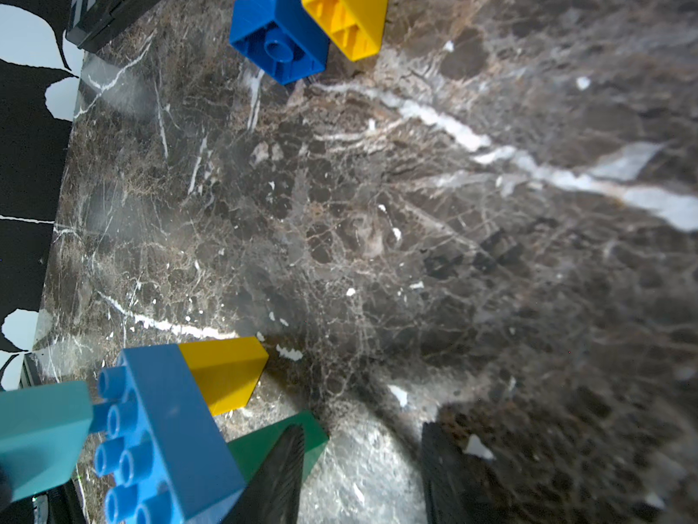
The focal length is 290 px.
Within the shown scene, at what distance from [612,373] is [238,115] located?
209mm

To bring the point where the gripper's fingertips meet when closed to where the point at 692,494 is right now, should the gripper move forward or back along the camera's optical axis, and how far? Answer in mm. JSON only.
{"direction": "back", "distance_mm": 33}

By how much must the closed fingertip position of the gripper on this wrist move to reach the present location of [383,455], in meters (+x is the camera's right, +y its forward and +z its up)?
(0.009, 0.011, -0.013)

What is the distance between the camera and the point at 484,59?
9.8 centimetres

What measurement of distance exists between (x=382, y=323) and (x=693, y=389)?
8.1cm

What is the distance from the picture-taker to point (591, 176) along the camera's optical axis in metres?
0.078

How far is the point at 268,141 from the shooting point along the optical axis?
16.5cm

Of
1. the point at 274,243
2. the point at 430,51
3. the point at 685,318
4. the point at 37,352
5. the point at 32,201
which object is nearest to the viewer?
the point at 685,318

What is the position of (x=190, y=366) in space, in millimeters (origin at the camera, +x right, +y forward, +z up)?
(-64, 120, -40)

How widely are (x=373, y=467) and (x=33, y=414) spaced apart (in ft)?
0.354

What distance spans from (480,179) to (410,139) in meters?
0.032

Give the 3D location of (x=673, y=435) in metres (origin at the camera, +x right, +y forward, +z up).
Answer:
(0.074, 0.064, -0.037)

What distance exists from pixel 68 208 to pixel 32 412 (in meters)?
0.467

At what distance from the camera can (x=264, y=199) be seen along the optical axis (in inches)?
6.40

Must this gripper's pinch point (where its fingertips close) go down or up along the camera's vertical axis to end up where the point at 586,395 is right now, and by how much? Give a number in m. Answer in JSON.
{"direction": "up", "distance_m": 0.021}

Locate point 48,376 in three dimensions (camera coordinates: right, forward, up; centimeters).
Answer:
(-41.2, 41.1, -14.6)

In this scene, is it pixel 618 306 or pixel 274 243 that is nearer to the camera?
pixel 618 306

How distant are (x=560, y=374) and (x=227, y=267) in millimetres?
165

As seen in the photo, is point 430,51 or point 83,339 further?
point 83,339

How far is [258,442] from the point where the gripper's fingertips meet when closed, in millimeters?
39

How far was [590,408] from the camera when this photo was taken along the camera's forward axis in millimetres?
73

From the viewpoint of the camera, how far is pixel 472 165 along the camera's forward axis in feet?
0.319

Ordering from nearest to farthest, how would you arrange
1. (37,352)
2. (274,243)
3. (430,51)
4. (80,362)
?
(430,51)
(274,243)
(80,362)
(37,352)

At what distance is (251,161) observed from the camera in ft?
0.567

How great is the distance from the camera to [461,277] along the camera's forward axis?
0.095m

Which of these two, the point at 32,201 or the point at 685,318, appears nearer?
the point at 685,318

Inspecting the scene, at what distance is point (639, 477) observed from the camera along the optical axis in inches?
2.60
